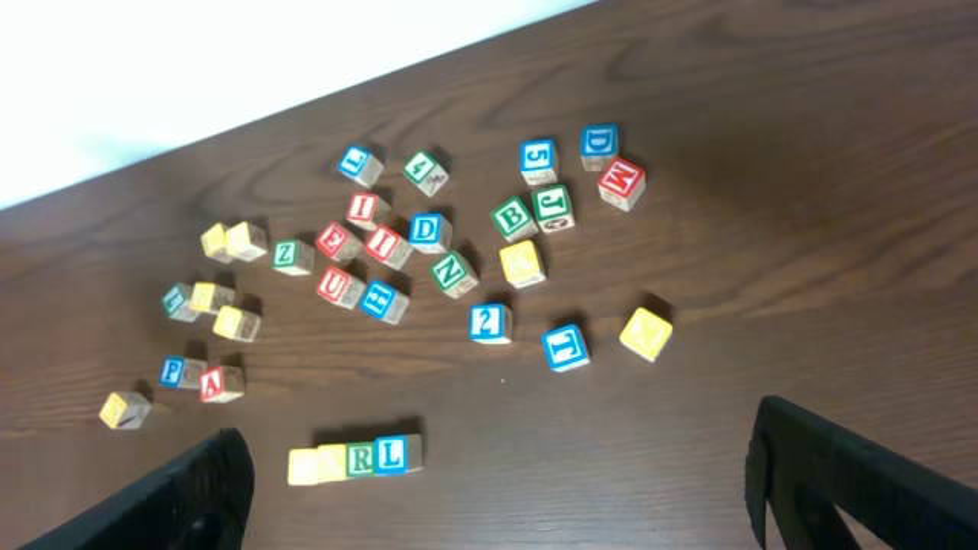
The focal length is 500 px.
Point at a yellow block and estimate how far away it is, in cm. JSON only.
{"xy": [647, 333], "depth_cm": 38.1}
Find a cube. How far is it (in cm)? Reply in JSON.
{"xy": [622, 177], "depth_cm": 42.2}
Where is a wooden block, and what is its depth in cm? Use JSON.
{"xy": [124, 413], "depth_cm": 53.5}
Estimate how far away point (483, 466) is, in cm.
42.4
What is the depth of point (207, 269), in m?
0.589
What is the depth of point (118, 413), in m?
0.534
